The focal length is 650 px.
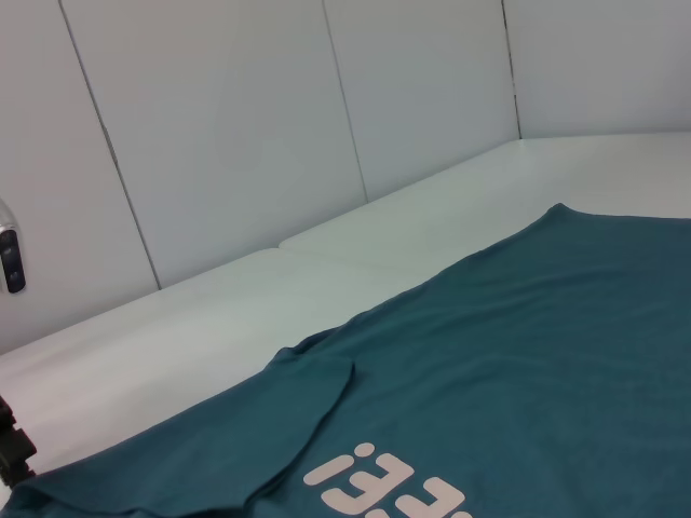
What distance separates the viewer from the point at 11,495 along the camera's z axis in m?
0.492

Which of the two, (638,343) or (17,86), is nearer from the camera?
(638,343)

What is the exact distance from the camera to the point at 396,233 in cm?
91.0

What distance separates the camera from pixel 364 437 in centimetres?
45.7

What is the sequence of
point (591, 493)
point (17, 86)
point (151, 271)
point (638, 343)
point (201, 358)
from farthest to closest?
point (151, 271), point (17, 86), point (201, 358), point (638, 343), point (591, 493)

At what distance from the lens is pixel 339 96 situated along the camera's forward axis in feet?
3.489

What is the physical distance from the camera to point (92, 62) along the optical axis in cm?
84.6

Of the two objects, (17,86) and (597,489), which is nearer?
(597,489)

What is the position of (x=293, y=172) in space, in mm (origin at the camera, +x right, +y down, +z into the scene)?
(-93, -141, 1036)

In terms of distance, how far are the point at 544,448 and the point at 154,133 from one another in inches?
27.49

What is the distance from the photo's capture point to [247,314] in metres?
0.749

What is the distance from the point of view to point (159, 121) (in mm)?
905

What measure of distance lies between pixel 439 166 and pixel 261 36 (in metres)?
0.414

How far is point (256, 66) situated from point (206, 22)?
9.2cm

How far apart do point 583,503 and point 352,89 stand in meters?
0.840

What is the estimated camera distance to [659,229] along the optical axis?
69.0cm

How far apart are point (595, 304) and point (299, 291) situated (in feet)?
1.134

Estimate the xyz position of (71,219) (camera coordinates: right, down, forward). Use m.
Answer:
(-0.365, -0.054, 0.860)

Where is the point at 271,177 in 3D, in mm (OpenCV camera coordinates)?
(-125, -130, 1016)

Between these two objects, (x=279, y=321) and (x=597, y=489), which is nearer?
(x=597, y=489)

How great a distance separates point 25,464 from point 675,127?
1.011 metres

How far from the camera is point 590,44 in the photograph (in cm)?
111.0

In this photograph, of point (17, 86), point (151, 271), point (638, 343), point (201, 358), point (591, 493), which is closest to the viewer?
point (591, 493)
